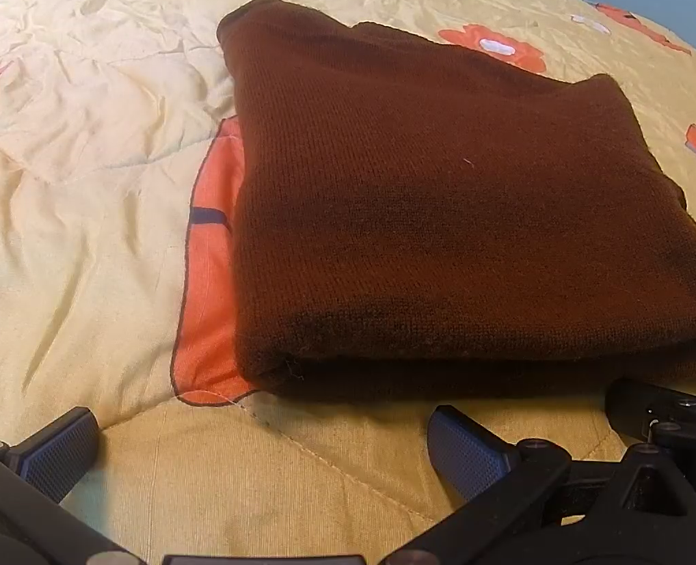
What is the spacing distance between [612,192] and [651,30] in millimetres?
702

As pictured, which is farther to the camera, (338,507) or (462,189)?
(462,189)

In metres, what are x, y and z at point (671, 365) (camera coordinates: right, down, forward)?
(0.137, 0.033, 0.181)

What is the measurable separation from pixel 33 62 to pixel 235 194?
25.4cm

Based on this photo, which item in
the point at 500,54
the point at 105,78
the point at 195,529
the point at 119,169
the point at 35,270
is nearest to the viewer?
the point at 195,529

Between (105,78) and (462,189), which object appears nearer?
(462,189)

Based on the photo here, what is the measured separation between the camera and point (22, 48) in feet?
1.13

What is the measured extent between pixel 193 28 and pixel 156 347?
325mm

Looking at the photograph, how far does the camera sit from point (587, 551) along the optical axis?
0.06m

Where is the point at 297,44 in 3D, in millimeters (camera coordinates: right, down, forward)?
(-32, -172, 343)

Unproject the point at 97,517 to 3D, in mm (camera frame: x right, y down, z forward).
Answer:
(-71, 69, 125)

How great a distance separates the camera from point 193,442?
0.15 meters

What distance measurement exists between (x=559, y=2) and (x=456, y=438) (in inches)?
29.98

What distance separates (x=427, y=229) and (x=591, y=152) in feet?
0.38

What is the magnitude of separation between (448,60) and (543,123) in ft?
0.40

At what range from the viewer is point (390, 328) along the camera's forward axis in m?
0.16

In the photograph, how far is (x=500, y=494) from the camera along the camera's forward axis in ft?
0.27

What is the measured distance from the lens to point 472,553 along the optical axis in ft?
0.21

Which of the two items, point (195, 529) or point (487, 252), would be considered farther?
point (487, 252)

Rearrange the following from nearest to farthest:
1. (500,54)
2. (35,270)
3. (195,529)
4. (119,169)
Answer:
(195,529), (35,270), (119,169), (500,54)

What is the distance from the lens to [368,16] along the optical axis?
44.7 cm

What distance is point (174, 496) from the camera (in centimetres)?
13.5

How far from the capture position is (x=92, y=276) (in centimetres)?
18.8
